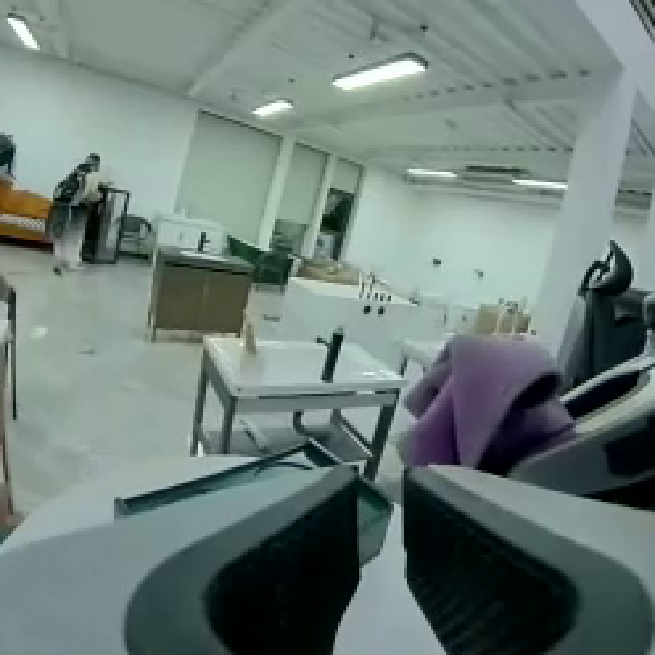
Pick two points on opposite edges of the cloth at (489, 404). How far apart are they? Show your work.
Real span ≈ 8.8 cm
Opposite edges: (402, 399), (566, 409)
Span in pixels = sqrt((566 - 402)^2 + (409 - 399)^2) = 164 px
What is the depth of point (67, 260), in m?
4.010
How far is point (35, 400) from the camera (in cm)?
169.9
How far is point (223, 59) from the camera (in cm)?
370.7
